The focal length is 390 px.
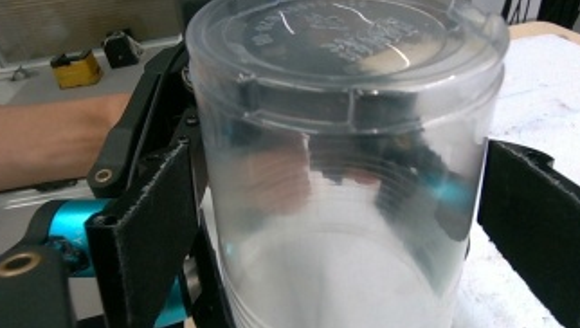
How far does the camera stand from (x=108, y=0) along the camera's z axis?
1.841 metres

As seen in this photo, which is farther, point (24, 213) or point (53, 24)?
point (53, 24)

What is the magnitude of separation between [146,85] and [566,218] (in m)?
0.141

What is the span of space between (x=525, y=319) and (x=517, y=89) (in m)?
0.294

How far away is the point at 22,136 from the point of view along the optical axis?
0.879 ft

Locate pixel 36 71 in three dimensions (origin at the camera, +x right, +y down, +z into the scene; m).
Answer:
(-1.267, -0.466, 1.946)

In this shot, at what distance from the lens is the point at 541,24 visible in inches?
23.42

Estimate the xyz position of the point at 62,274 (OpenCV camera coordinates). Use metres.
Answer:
(-0.035, 0.017, 0.061)

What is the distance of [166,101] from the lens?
15.2cm

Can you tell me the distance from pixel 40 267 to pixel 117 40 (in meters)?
2.039

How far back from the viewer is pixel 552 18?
1215mm

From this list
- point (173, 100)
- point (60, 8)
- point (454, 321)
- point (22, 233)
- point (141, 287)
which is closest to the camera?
point (141, 287)

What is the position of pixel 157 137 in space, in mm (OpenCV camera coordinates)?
(-48, -10, 142)

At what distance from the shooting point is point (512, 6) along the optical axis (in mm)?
1129

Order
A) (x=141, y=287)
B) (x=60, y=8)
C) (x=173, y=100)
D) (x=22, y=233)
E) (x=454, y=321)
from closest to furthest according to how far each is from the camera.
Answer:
(x=141, y=287) < (x=173, y=100) < (x=454, y=321) < (x=22, y=233) < (x=60, y=8)

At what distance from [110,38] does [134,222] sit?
2045 mm

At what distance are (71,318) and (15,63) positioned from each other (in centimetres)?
239.8

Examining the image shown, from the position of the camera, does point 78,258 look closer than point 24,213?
Yes

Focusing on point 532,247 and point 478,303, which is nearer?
point 532,247

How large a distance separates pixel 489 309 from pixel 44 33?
2.234 m

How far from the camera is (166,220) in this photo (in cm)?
8.1

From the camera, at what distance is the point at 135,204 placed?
0.073 meters

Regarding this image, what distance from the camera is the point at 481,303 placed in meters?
0.239
